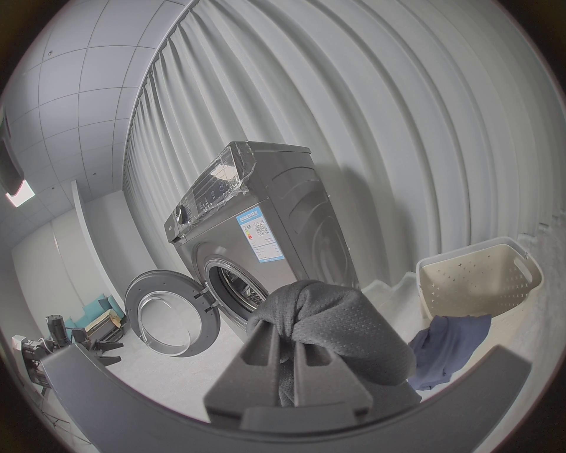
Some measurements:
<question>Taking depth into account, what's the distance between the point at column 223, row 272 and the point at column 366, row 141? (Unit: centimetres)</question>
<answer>About 84.9 cm, straight-line.</answer>
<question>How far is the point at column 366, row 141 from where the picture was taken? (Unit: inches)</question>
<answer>I'd estimate 22.7 in.</answer>
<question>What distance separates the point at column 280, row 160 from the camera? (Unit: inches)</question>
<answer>The depth is 14.0 in.</answer>
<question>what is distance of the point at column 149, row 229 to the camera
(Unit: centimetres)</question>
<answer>Somewhere near 238.7 cm.</answer>
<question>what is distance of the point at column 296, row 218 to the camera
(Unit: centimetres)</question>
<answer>34.3 cm, roughly.</answer>
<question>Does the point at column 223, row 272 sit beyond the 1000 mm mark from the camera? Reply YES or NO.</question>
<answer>NO</answer>
